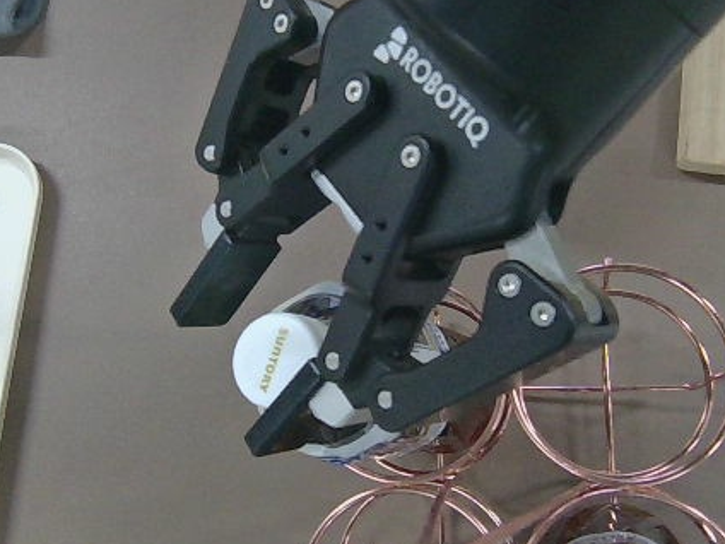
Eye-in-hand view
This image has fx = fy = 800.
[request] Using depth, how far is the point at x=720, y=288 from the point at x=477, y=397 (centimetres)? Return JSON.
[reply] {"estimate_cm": 30.1}
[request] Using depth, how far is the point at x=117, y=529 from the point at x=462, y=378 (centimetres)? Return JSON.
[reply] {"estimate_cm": 32.5}
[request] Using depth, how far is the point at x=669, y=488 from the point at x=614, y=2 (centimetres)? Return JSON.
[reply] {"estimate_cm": 32.6}
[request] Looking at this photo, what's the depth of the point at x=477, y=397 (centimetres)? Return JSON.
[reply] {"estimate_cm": 19.6}
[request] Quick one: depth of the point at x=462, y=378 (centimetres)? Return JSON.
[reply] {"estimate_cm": 19.1}
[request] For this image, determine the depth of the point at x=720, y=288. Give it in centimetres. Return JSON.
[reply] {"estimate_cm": 44.3}
